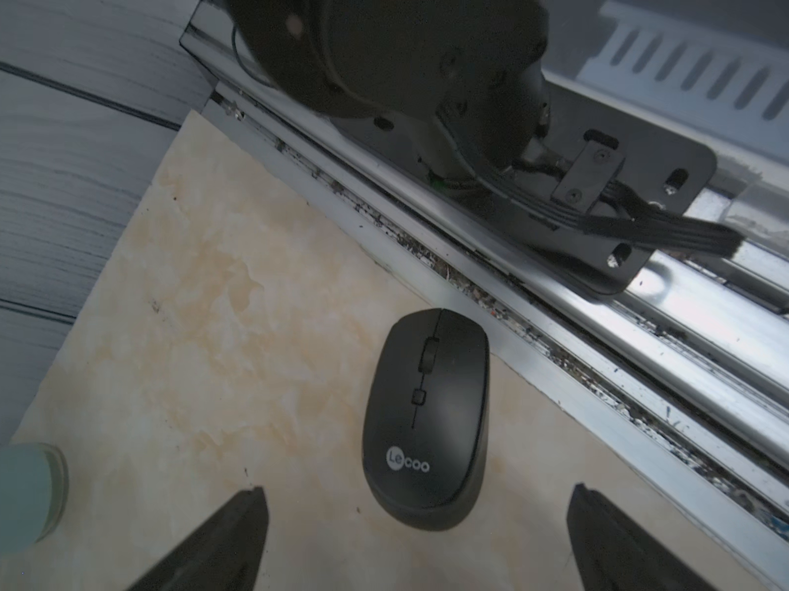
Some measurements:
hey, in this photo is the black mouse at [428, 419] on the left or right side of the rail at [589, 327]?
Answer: Left
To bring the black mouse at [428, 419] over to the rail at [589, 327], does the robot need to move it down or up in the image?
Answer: Up
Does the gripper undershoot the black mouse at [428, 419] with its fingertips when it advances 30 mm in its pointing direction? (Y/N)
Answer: Y
